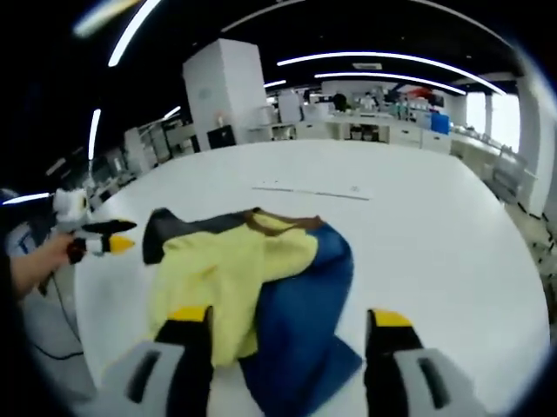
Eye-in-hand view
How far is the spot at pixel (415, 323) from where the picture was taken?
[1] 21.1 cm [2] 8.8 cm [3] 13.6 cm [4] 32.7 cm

3

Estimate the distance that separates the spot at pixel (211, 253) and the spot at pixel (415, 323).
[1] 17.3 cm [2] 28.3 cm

2

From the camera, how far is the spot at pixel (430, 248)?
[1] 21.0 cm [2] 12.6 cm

1

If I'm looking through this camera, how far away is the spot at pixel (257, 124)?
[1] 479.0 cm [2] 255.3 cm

2

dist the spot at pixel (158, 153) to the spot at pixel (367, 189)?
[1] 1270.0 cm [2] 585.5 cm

2

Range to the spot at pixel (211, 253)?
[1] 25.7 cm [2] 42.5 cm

1

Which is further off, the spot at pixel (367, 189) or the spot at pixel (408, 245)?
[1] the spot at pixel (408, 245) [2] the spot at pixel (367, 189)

2

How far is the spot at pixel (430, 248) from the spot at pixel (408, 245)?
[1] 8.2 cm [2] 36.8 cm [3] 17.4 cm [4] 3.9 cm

4

